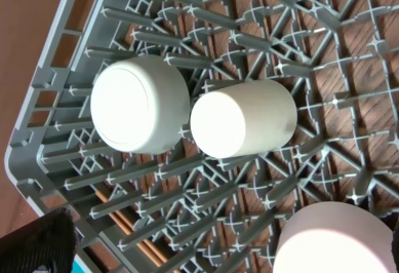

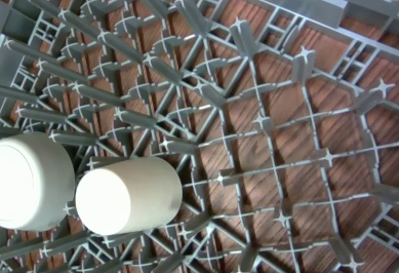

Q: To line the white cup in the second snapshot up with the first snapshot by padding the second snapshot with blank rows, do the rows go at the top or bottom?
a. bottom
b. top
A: a
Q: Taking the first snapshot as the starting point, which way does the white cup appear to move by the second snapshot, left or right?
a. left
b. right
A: a
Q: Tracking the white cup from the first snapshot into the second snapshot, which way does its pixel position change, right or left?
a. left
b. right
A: a
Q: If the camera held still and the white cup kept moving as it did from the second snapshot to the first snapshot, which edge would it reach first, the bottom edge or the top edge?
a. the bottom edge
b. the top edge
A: b
